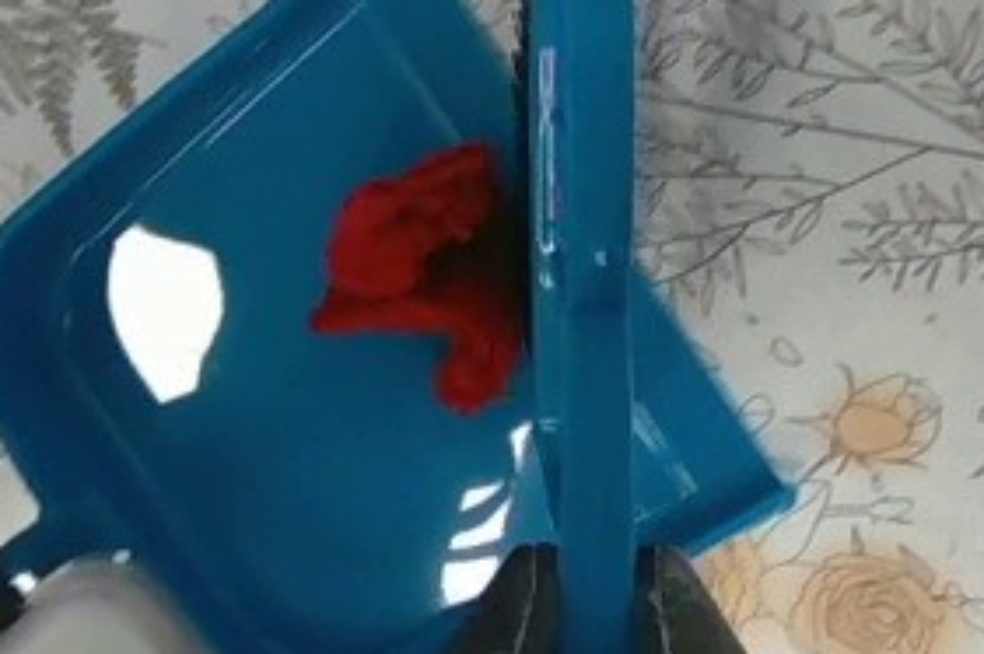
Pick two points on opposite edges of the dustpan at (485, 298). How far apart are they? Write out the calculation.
Actual size ≈ 13.3 cm
Opposite edges: (148, 98), (767, 466)
Apparent size = √((767 − 148)² + (466 − 98)²) = 720 px
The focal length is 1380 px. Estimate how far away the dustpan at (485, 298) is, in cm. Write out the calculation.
Depth = focal length × actual size / apparent size = 1380 × 13.3 / 720 = 25.5 cm
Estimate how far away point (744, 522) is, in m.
0.255
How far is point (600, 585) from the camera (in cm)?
13.1
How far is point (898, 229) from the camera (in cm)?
23.8
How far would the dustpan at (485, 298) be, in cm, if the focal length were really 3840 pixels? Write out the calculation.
Depth = focal length × actual size / apparent size = 3840 × 13.3 / 720 = 70.9 cm
